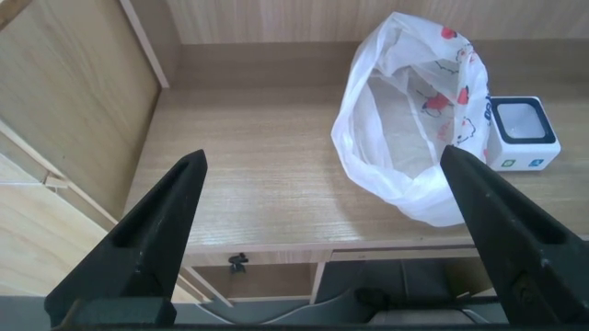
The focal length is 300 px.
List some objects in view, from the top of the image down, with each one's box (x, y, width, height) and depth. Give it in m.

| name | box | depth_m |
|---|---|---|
| white plastic bag | [331, 13, 160, 213] | 0.588 |
| white box | [487, 97, 73, 74] | 0.468 |

